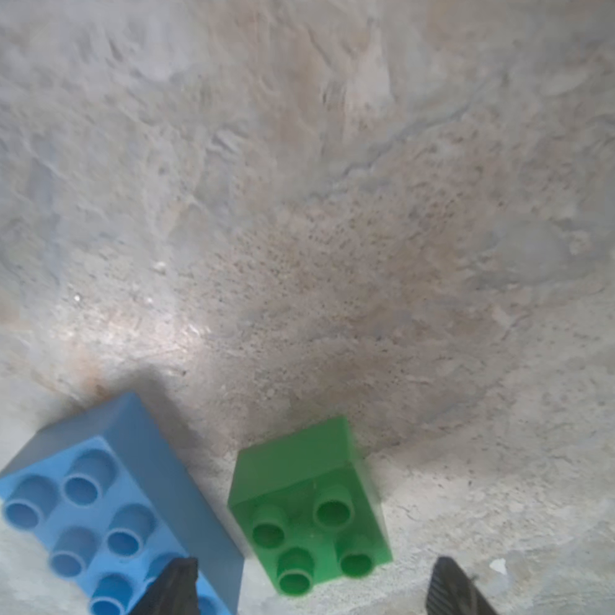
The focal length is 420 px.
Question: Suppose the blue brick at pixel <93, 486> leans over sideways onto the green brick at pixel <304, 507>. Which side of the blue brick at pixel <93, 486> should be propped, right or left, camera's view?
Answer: Right.

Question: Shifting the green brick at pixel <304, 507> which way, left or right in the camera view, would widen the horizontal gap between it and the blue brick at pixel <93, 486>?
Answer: Right.

